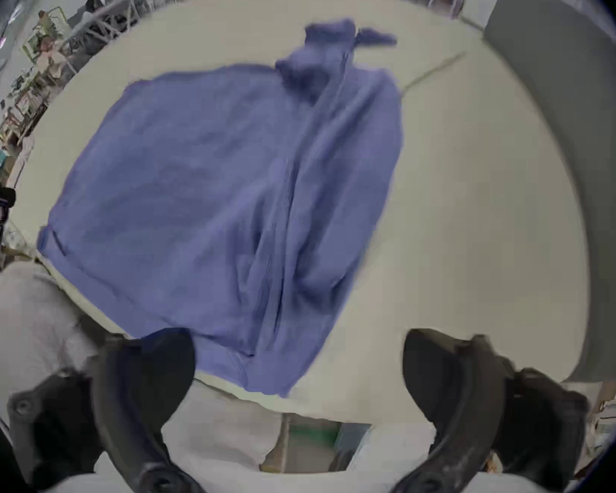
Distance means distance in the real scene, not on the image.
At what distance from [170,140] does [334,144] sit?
0.719 ft

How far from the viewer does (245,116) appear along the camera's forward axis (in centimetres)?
22.6

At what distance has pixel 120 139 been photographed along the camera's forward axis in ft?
0.730

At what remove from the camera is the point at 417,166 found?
220 mm

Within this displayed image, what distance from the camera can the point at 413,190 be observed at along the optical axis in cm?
21.9

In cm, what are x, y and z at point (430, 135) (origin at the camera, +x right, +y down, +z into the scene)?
(16.5, -14.3, 23.0)

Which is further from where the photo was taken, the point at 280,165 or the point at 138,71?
the point at 138,71

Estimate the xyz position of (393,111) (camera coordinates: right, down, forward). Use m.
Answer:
(0.120, -0.182, 0.239)

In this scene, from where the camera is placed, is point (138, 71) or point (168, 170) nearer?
point (168, 170)

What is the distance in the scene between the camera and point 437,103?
0.250 meters

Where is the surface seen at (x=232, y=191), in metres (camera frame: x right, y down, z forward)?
(-0.080, -0.058, 0.210)

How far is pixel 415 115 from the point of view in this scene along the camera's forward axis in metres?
0.238

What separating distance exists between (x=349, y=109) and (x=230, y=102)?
0.161m

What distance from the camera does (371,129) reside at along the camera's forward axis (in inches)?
9.00

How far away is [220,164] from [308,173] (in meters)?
0.097

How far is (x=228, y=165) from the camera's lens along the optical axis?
210 mm

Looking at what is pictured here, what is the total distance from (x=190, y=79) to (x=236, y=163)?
0.232 meters

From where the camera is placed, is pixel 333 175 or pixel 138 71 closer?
pixel 333 175

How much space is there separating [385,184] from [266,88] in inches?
8.25

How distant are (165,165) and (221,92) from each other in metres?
0.140

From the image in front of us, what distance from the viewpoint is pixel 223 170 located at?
0.685 feet
